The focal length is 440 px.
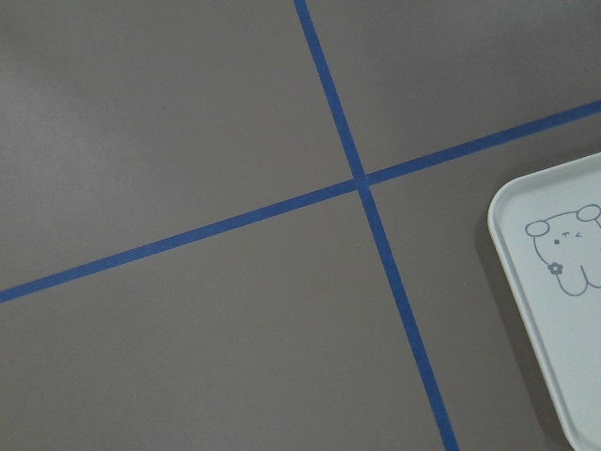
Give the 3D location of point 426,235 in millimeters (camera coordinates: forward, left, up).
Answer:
(352, -101, -6)

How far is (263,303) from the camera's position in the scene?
1.170ft

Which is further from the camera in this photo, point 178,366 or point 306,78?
point 306,78

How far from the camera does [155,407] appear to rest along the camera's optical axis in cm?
35.4

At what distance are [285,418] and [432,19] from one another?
1.162 feet

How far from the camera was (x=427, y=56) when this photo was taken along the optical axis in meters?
0.372

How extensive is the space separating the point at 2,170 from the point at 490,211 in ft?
1.387

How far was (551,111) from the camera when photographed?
0.356 metres

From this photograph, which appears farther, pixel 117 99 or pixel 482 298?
pixel 117 99

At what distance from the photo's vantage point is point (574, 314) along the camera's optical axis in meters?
0.331

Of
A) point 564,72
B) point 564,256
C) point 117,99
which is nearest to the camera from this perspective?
point 564,256

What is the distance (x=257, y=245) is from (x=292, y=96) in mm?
133

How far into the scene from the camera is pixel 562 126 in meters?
0.353

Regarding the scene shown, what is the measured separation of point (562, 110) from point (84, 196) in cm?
41.1

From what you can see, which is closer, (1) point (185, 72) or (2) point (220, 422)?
(2) point (220, 422)

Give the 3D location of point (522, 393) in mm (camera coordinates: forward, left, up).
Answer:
(329, -167, -125)

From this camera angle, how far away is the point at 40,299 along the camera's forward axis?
375 mm

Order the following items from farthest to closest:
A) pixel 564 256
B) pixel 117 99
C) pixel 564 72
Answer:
pixel 117 99, pixel 564 72, pixel 564 256

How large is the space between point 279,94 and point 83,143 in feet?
0.594

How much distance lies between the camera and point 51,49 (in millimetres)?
407

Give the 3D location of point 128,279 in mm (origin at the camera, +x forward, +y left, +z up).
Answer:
(370, 146, -44)

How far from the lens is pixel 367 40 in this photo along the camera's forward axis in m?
0.379

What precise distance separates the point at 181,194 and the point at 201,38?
0.144m
